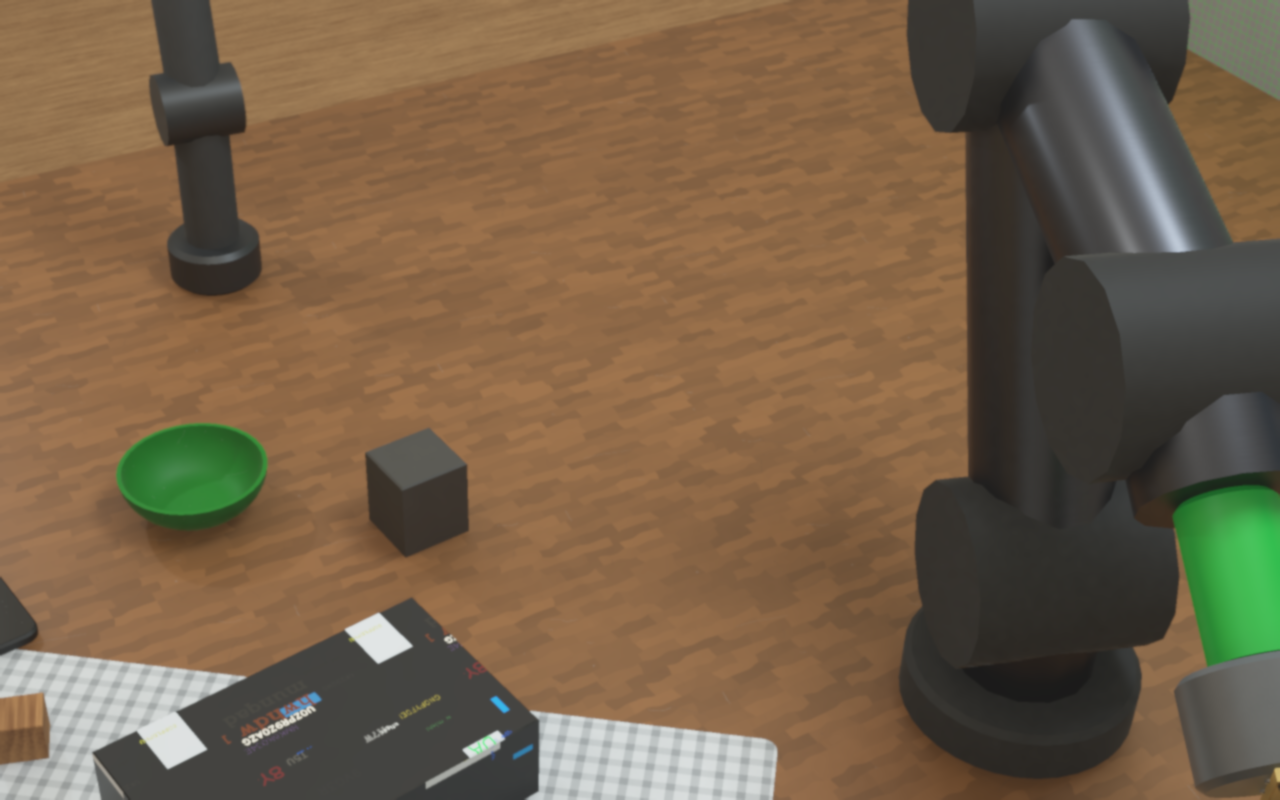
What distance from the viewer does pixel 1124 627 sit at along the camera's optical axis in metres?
1.05

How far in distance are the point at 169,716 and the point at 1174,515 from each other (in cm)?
53.2

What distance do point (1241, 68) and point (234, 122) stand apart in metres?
0.97

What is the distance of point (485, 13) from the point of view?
3.83 meters

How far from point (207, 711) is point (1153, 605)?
51.6cm

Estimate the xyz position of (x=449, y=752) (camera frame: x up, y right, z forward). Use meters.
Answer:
(-0.186, -0.101, 1.011)

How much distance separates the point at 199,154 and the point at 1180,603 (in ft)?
2.48

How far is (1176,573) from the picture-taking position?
1038 mm

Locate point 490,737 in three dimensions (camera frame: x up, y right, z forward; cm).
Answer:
(-18.0, -8.0, 102.1)

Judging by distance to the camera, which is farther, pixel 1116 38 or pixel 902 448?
pixel 902 448

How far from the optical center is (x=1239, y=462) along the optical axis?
83.6 centimetres

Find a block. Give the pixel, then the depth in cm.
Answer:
(417, 492), 119.8 cm

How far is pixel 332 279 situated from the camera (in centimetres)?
148.5

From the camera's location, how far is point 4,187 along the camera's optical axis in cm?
158.1

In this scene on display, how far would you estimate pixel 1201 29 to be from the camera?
1.85 metres

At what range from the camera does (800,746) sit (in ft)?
3.62

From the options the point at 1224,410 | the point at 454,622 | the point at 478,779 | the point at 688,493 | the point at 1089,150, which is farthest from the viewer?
the point at 688,493

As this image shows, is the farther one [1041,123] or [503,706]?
[503,706]
